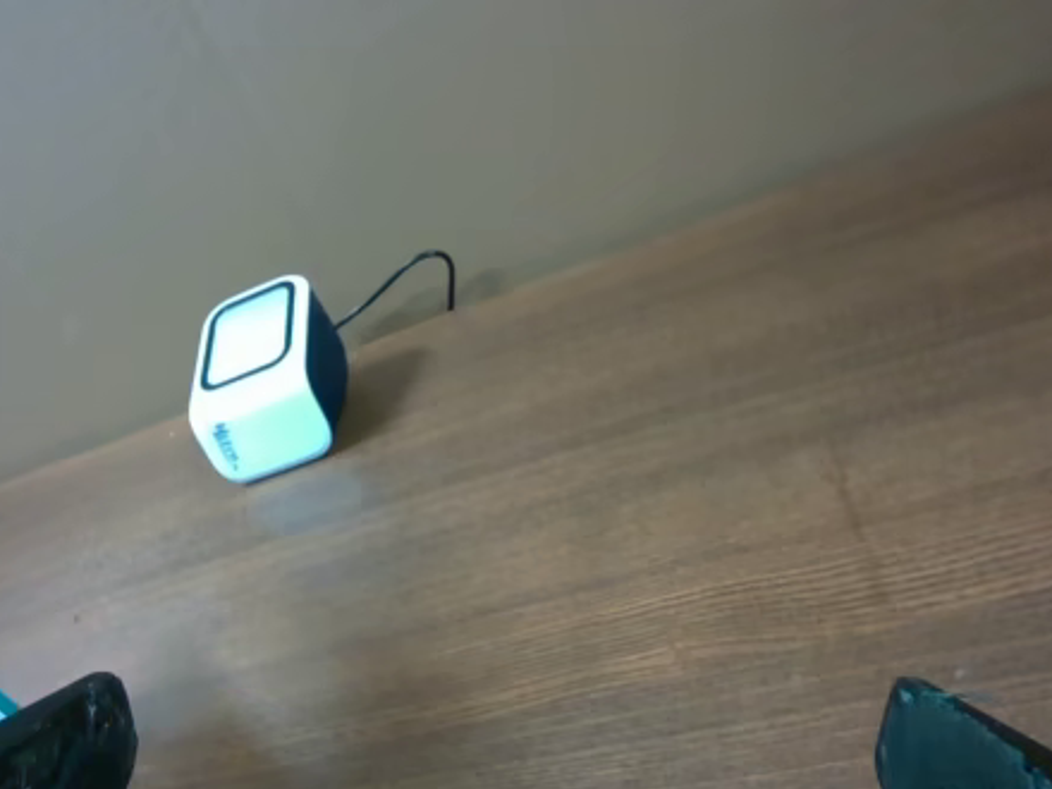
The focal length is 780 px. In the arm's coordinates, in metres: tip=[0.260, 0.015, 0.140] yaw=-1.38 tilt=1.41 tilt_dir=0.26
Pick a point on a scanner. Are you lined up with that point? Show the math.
Scanner: pixel (264, 381)
Going straight down, the gripper lands: below the picture
Offset right in the picture ≈ -0.211 m
Offset up in the picture ≈ 0.367 m
Picture right, in the arm's axes = (cos(yaw), sin(yaw)) = (cos(-1.38), sin(-1.38)) = (0.190, -0.982)
Picture up, in the arm's axes = (-sin(yaw), cos(yaw)) = (0.982, 0.190)
Move = offset right × picture right + offset up × picture up = -0.211 × (0.190, -0.982) + 0.367 × (0.982, 0.190) = (0.320, 0.277) m
New position = tip + move = (0.260, 0.015) + (0.320, 0.277) = (0.580, 0.292) m
Length of the move = √(0.320² + 0.277²) = 0.423 m
Lined up (within 0.02 m)? 0.423 ≥ 0.02, so no
